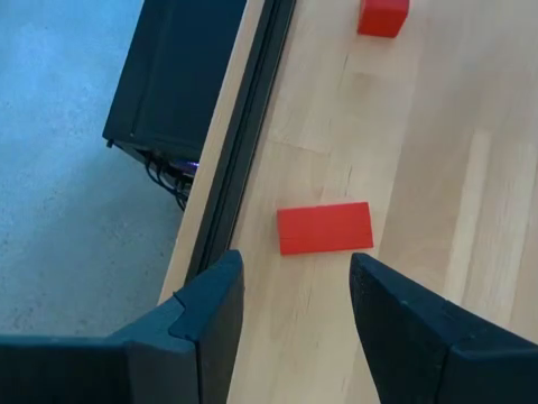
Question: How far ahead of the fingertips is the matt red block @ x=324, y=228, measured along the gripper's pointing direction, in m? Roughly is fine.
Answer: 0.12

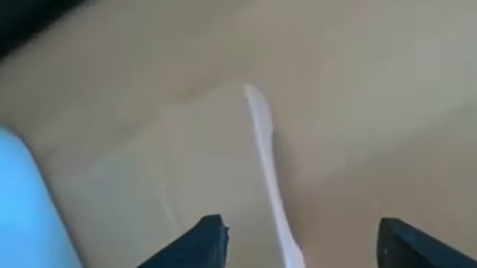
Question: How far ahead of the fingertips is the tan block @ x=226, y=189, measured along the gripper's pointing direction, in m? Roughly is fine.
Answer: 0.03

